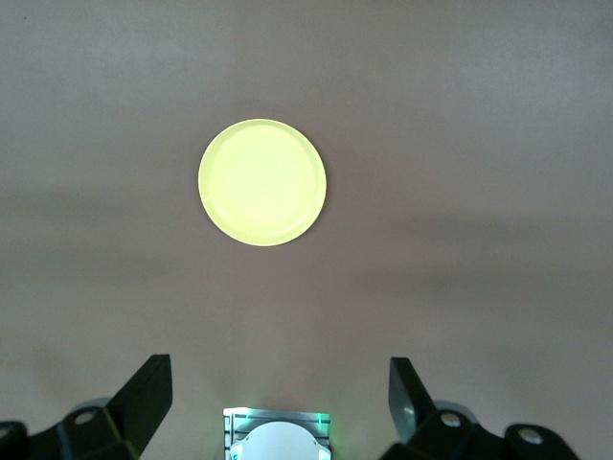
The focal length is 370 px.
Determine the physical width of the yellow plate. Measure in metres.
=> 0.186 m
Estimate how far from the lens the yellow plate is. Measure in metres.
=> 0.547 m
